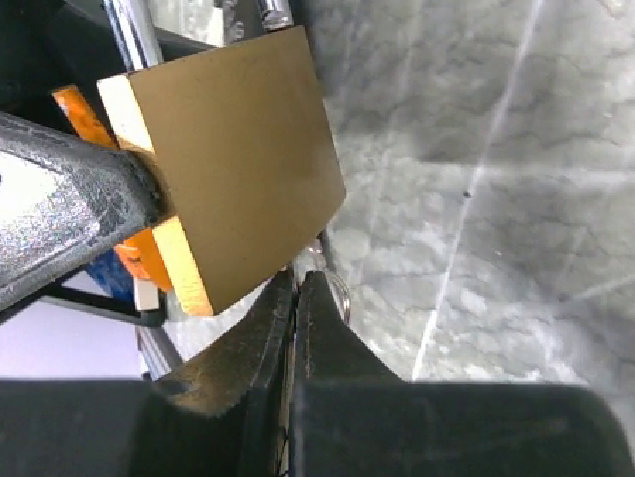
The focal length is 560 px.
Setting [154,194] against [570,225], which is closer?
[154,194]

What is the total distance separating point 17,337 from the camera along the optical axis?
0.77 meters

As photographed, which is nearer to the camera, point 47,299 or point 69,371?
point 47,299

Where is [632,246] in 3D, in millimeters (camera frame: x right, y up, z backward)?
(64, -2, -112)

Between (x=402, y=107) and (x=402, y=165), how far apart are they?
0.060ft

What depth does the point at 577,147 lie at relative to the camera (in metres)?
0.12

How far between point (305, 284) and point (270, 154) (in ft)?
0.10

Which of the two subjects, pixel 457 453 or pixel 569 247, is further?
pixel 569 247

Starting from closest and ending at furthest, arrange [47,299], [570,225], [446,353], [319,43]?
[570,225] < [446,353] < [319,43] < [47,299]

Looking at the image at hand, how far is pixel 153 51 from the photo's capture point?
103 mm

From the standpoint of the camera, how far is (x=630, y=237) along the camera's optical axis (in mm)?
112

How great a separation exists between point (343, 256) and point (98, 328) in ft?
2.29

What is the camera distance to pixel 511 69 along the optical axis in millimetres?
131

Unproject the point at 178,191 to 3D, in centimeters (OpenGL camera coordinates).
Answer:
(-2.7, 0.9, -10.8)

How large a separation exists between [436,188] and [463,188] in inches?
0.46

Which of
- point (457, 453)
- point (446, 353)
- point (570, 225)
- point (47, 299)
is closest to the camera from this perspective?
point (457, 453)

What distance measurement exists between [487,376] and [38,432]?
14.5 centimetres

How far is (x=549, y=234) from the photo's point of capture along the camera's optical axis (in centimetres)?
13.0

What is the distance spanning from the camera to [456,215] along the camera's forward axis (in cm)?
15.9

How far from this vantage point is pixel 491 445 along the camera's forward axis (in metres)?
0.03

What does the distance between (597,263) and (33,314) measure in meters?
0.81

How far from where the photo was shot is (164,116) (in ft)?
0.34

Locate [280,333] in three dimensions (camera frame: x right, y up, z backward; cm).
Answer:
(-0.7, -1.7, -9.8)
